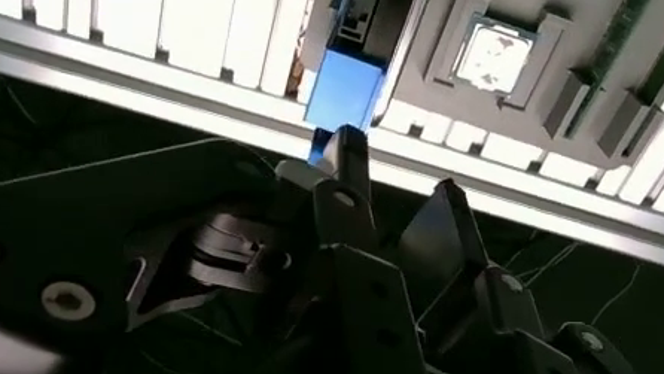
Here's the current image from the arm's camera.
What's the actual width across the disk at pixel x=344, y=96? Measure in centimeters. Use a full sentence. From the image, the width of the disk at pixel x=344, y=96 is estimated at 2.0 cm.
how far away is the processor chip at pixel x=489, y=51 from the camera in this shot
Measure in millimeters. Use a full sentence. The processor chip at pixel x=489, y=51 is at a depth of 315 mm.
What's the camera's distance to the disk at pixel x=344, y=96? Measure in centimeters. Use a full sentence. The z-distance from the camera to the disk at pixel x=344, y=96 is 19.0 cm.
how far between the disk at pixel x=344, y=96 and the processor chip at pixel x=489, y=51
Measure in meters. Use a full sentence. The distance from the disk at pixel x=344, y=96 to the processor chip at pixel x=489, y=51 is 0.156 m.
